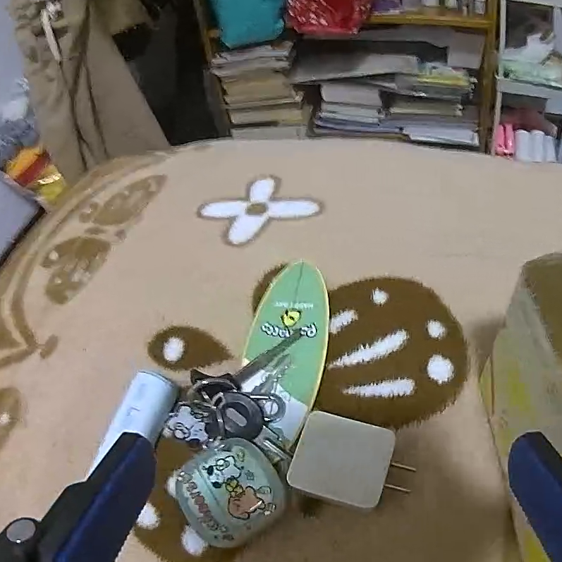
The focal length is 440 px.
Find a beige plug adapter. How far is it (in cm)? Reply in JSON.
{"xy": [343, 461], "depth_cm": 21.9}
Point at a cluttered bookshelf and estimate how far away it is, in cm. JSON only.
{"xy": [360, 15], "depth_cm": 76.2}
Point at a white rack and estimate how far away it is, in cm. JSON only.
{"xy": [540, 58], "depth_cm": 80.9}
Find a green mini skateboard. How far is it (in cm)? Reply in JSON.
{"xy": [288, 327], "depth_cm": 29.2}
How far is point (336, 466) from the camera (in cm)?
21.8
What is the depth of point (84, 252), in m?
0.394
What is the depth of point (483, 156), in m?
0.425
